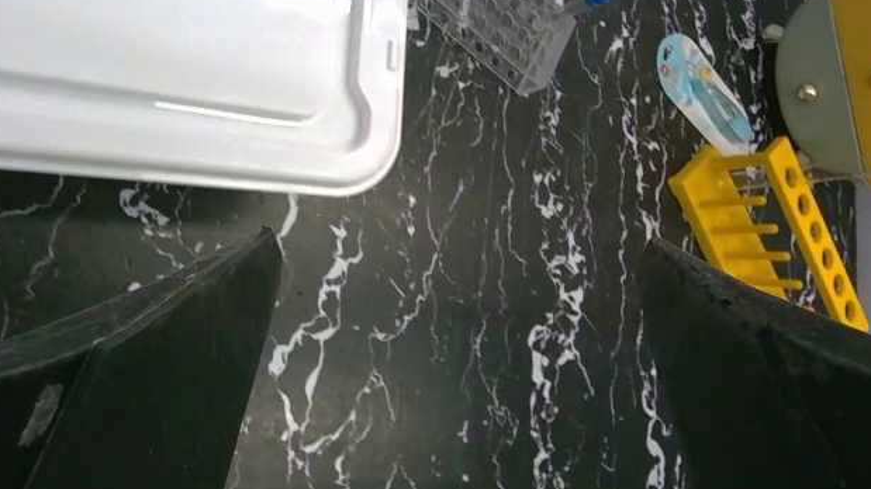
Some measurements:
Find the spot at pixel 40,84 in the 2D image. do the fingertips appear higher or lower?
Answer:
lower
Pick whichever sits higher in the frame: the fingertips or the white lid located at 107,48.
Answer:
the white lid located at 107,48
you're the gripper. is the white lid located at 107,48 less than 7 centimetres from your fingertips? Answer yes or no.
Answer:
no
